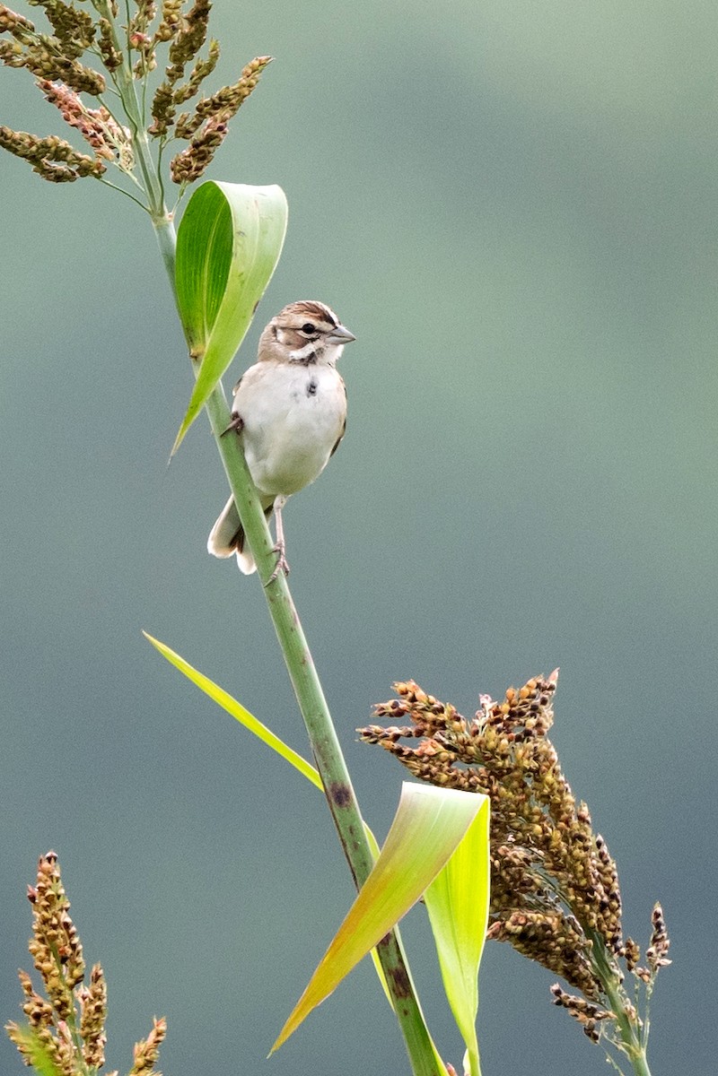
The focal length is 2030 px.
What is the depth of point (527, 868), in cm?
104.3
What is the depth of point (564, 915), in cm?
103.4
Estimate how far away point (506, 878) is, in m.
1.042
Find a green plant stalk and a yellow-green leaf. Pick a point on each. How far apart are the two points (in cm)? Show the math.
Green plant stalk: at (314, 700), depth ≈ 95.4 cm
Yellow-green leaf: at (392, 882), depth ≈ 89.6 cm
Offset in the image plane ≈ 8.4 cm
Depth offset = 95.4 − 89.6 = 5.8 cm
Distance = √(offset in the image plane² + depth offset²) = √(8.4² + 5.8²) = 10.2 cm
